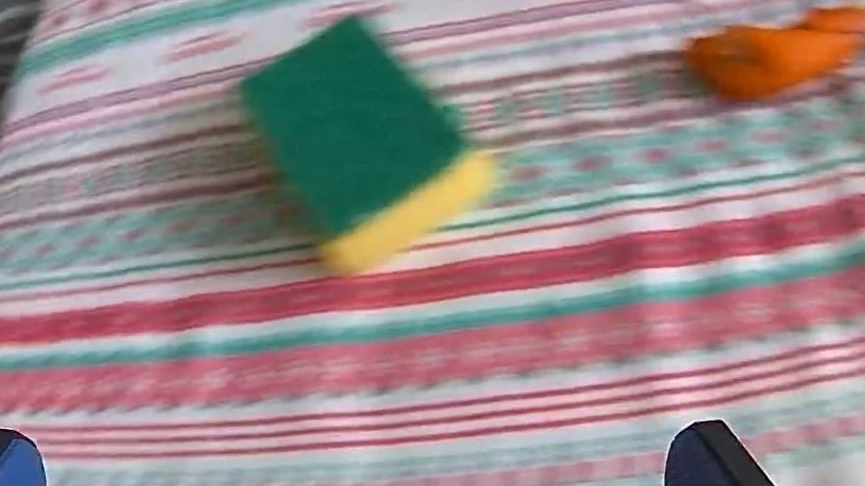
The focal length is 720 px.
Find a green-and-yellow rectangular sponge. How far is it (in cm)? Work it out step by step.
Position in the image: (365, 140)
Edges: (286, 188), (434, 96)
Span in the image = √((434 − 286)² + (188 − 96)²) = 174 px
True span ≈ 5.6 cm
Depth = focal length × true span / span in the image = 720 × 5.6 / 174 = 23.2 cm
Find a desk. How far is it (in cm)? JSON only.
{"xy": [466, 336], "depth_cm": 21.4}
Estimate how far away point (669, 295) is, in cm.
20.1
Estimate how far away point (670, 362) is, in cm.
19.0
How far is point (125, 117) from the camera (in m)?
0.305
